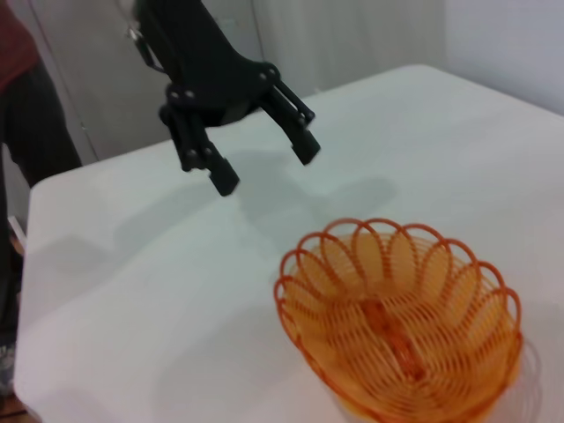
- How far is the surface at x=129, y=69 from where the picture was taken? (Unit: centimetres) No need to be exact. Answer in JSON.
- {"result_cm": 188}
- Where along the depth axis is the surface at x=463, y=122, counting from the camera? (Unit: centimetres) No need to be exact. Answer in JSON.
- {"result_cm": 66}
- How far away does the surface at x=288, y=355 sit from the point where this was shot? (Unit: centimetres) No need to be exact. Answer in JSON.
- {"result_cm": 38}
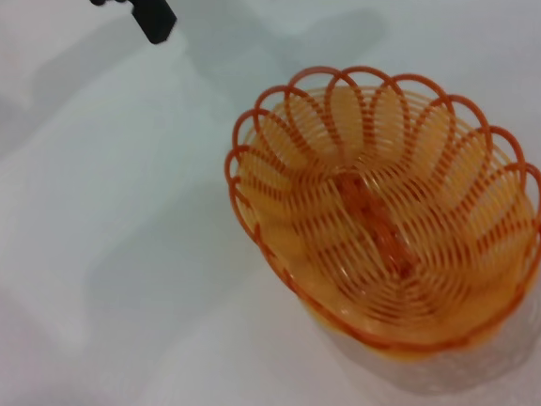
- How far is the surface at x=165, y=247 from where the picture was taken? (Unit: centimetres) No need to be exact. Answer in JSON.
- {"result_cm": 34}
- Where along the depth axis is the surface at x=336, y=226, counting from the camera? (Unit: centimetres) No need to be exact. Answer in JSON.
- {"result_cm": 30}
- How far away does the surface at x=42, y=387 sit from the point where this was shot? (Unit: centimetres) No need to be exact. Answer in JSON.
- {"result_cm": 29}
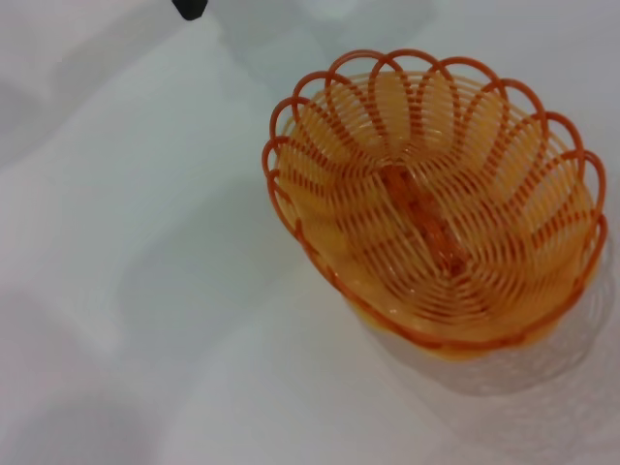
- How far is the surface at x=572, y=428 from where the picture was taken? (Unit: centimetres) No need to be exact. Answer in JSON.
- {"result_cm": 24}
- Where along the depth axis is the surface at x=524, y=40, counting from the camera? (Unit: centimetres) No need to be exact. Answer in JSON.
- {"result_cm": 41}
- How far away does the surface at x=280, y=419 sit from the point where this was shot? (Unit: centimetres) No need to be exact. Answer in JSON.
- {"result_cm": 26}
